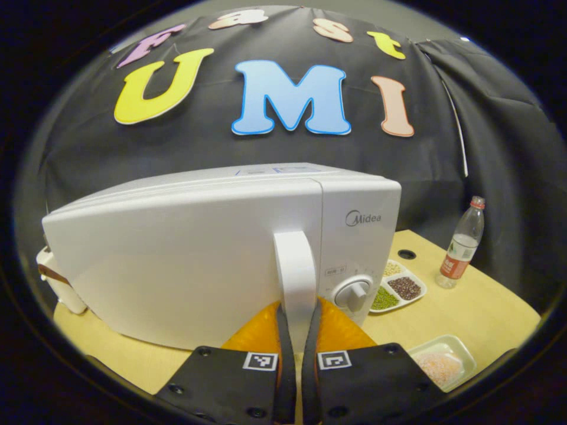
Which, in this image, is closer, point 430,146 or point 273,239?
point 273,239

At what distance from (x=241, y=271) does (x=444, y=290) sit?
1.433 ft

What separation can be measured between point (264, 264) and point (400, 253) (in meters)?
0.481

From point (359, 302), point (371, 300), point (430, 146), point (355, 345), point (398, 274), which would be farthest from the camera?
point (430, 146)

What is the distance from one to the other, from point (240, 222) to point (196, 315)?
113 mm

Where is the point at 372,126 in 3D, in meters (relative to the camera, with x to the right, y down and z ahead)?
(0.287, -0.325, 0.511)

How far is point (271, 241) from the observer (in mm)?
125

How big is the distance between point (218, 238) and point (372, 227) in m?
0.116

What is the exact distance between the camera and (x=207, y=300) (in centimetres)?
13.1

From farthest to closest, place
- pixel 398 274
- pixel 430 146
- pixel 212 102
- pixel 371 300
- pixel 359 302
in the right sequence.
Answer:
pixel 430 146, pixel 212 102, pixel 398 274, pixel 371 300, pixel 359 302

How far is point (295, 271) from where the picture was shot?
0.105 metres

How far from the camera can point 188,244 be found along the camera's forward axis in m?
0.116

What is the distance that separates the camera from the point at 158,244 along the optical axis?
0.112 m

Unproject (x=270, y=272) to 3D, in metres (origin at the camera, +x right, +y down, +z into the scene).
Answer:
(-0.010, 0.050, 0.132)

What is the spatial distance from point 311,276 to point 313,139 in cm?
48.7

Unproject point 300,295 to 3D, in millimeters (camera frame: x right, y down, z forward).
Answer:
(10, 58, 105)

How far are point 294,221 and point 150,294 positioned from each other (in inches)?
5.85

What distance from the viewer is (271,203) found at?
0.118m

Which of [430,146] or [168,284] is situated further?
[430,146]

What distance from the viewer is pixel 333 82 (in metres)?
0.451

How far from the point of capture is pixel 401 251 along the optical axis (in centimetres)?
46.0

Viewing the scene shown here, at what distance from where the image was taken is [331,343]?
7.3cm

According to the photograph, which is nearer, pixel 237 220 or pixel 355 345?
pixel 355 345
